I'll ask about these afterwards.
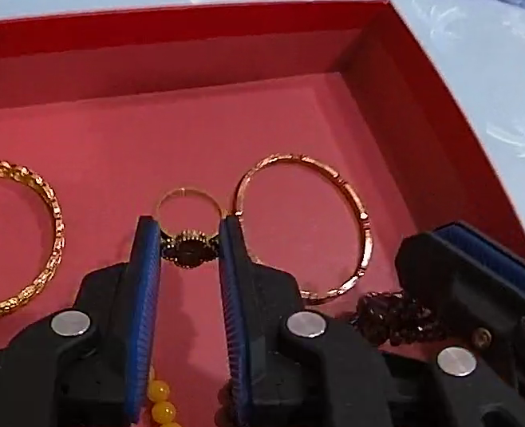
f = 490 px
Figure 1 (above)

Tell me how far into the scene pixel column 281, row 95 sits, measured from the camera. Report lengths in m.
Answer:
0.215
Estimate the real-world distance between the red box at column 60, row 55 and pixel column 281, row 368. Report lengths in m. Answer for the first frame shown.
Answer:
0.137
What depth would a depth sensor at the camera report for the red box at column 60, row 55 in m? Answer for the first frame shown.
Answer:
0.159
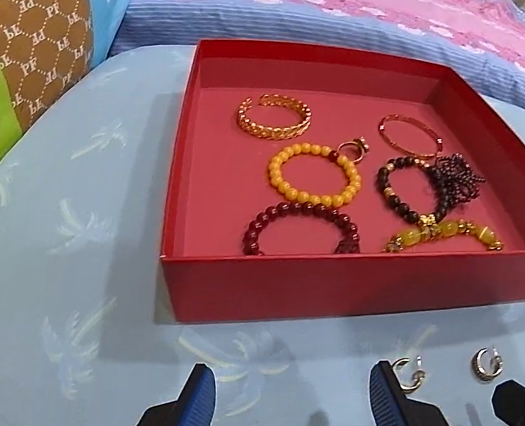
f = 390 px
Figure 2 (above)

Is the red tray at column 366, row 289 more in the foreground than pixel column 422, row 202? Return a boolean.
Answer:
True
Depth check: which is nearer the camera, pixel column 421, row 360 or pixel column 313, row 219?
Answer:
pixel column 421, row 360
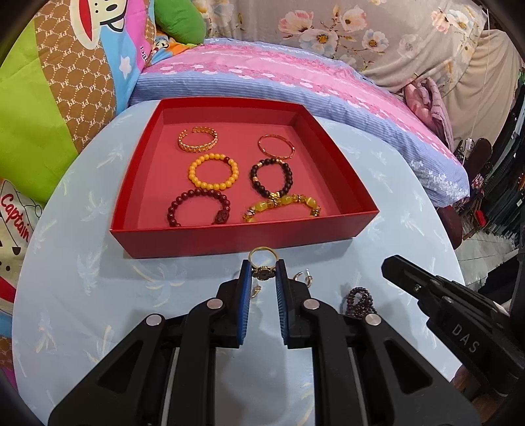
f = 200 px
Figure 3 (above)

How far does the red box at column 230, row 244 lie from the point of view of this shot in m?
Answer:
0.165
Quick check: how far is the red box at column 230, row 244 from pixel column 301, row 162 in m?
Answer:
0.177
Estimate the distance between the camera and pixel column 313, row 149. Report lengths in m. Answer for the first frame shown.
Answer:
0.209
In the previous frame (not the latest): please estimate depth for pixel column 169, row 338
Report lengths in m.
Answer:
0.172
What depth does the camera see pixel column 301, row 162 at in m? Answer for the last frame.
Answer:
0.284
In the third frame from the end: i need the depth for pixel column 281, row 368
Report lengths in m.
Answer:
0.080
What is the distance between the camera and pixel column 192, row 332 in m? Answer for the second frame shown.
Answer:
0.175
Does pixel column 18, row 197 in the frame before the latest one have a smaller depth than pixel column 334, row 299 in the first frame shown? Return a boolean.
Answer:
False
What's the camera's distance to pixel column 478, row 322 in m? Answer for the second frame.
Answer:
0.187
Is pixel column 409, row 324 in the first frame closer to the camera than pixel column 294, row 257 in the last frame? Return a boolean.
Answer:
True
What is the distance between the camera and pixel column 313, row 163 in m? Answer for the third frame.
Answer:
0.288
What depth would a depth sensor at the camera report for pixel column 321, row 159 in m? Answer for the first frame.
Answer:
0.208
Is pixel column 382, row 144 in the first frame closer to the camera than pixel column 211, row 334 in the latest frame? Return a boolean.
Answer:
False
